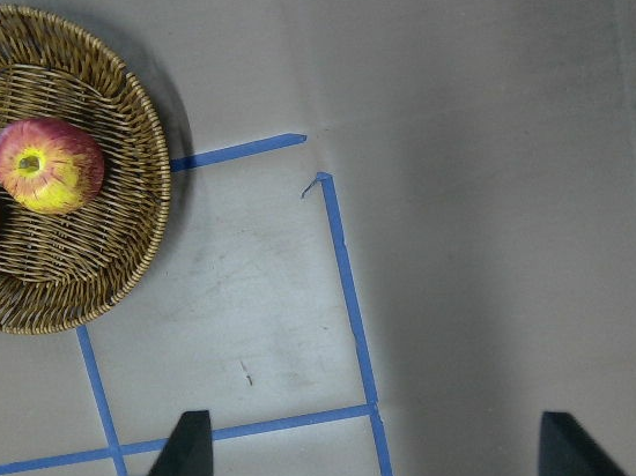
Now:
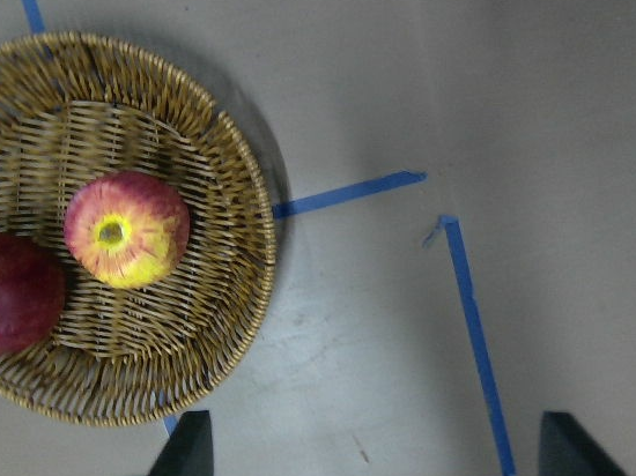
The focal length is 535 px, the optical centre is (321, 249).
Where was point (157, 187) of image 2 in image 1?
[71, 130]
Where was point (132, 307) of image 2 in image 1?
[56, 240]
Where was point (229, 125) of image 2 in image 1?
[134, 83]
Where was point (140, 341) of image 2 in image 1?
[61, 269]
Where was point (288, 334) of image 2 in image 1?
[188, 270]
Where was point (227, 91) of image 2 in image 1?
[143, 62]
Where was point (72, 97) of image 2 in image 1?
[14, 61]
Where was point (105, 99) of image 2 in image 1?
[41, 64]
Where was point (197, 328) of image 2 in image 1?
[109, 259]
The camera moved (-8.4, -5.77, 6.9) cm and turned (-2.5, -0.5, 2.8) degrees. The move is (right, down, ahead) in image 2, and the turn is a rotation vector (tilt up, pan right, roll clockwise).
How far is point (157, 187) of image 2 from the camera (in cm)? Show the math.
Same point in image 1: (71, 130)
Lens distortion: small
Without the rotation = (71, 130) rotated by (2.5, 0.5, -2.8) degrees = (68, 118)
Parallax in x = 68 - 157 = -89 px
Pixels from centre = 68 - 321 = -253 px
Depth = (focal length · move right - pixels from centre · move ahead) / parallax = (535 · (-8.4) - (-253) · 6.9) / (-89) = (-4494 - (-1745.7)) / (-89) = -2748.3 / (-89) = 30.9 cm
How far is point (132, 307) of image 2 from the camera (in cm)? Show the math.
Same point in image 1: (56, 240)
Lens distortion: small
Without the rotation = (56, 240) rotated by (2.5, 0.5, -2.8) degrees = (61, 230)
Parallax in y = 230 - 307 = -77 px
Pixels from centre = 230 - 249 = -19 px
Depth = (focal length · move down - pixels from centre · move ahead) / parallax = (535 · (-5.77) - (-19) · 6.9) / (-77) = (-3086.95 - (-131.1)) / (-77) = -2955.85 / (-77) = 38.4 cm
